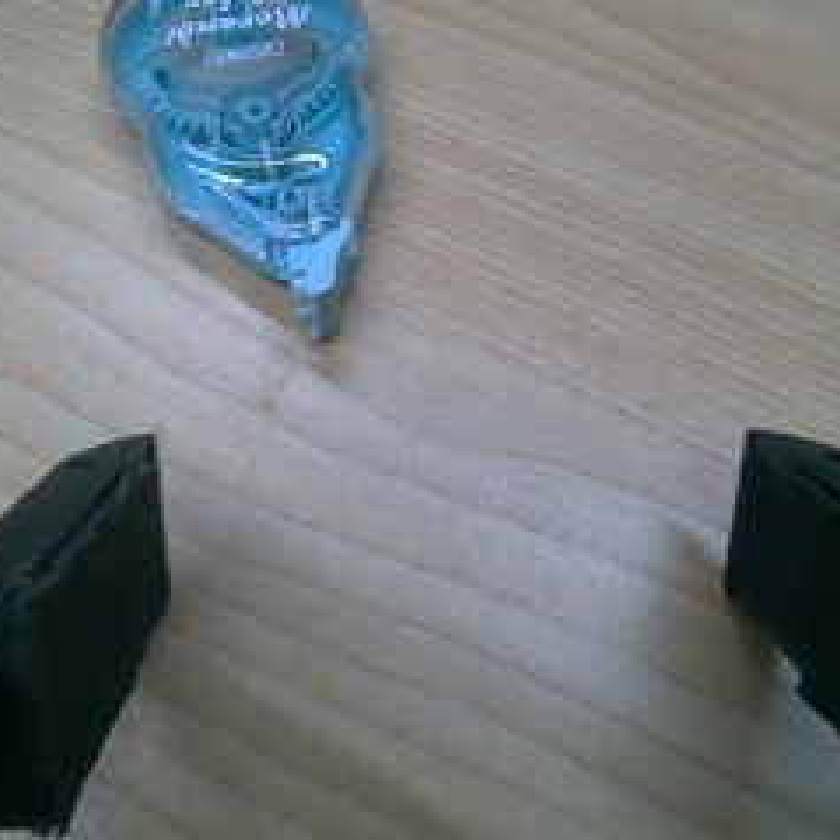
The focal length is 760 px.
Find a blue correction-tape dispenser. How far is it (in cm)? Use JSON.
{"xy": [236, 75], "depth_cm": 13.4}
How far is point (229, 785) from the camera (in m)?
0.092
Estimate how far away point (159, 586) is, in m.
0.096
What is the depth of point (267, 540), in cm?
10.7
